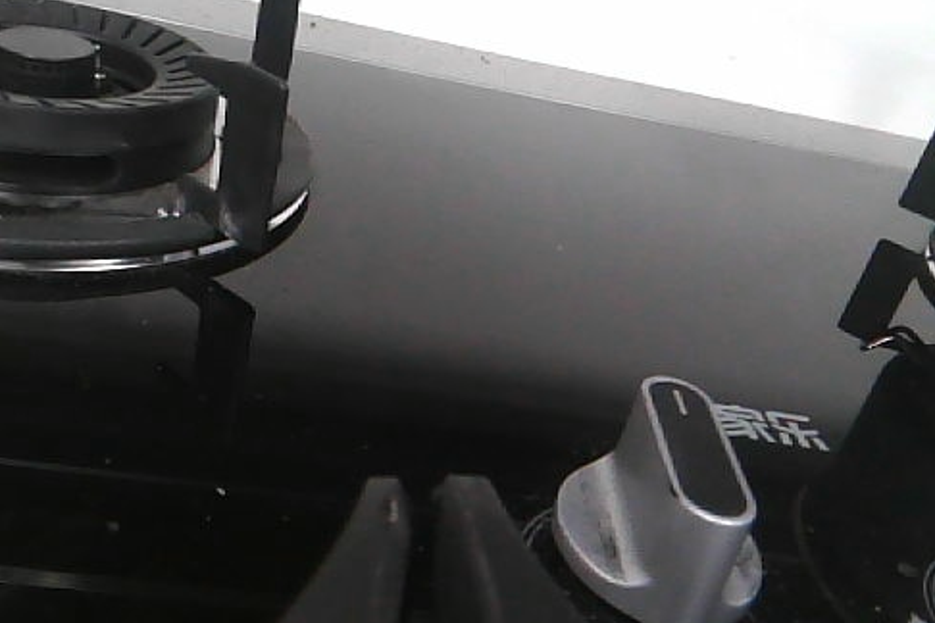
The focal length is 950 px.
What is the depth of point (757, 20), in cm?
58.3
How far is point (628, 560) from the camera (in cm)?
18.4
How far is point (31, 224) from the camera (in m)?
0.267
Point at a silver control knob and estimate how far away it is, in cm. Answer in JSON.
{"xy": [653, 518], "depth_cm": 17.6}
